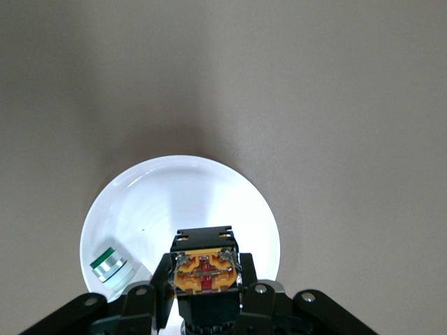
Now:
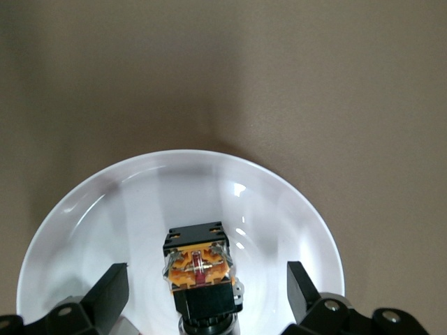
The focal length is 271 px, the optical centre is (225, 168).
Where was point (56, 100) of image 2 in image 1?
[101, 128]
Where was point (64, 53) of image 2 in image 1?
[106, 100]
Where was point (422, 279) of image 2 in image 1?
[341, 240]
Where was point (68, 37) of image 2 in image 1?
[108, 91]
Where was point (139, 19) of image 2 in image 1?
[150, 80]
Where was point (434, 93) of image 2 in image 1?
[336, 116]
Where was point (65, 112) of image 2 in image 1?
[106, 135]
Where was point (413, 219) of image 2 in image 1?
[330, 198]
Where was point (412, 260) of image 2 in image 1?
[332, 227]
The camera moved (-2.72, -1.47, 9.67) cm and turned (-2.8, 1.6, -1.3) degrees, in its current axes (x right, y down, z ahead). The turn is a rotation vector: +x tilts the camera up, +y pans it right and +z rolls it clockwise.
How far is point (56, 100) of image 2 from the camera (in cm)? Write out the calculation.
Same point in image 1: (101, 128)
Lens distortion: small
Corrected for the turn = (101, 128) rotated by (2.8, -1.6, 1.3) degrees = (92, 111)
Shift in x = 92 - 56 = 36 px
Pixels from centre = 92 - 225 = -133 px
Depth = (focal length * move right - pixels from centre * move ahead) / shift = (271 * (-2.72) - (-133) * 9.67) / 36 = (-737.12 - (-1286.11)) / 36 = 548.99 / 36 = 15.2 cm
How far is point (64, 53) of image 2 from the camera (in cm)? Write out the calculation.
Same point in image 1: (106, 100)
Lens distortion: small
Corrected for the turn = (106, 100) rotated by (2.8, -1.6, 1.3) degrees = (97, 82)
Shift in x = 97 - 64 = 33 px
Pixels from centre = 97 - 225 = -128 px
Depth = (focal length * move right - pixels from centre * move ahead) / shift = (271 * (-2.72) - (-128) * 9.67) / 33 = (-737.12 - (-1237.76)) / 33 = 500.64 / 33 = 15.2 cm
